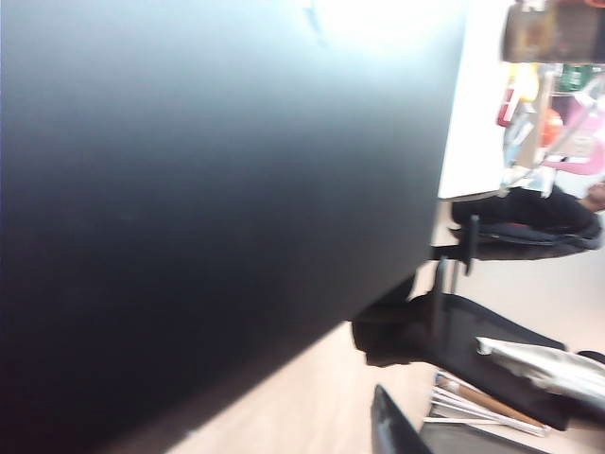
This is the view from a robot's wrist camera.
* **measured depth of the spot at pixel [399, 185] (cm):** 16.5
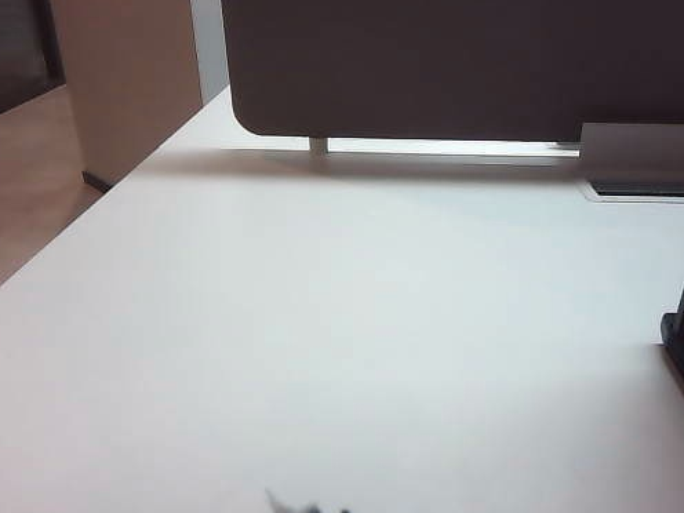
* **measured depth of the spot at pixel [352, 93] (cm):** 74.9
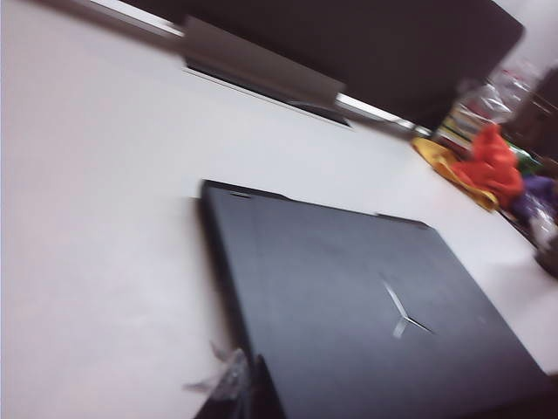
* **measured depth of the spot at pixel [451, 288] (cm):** 48.4
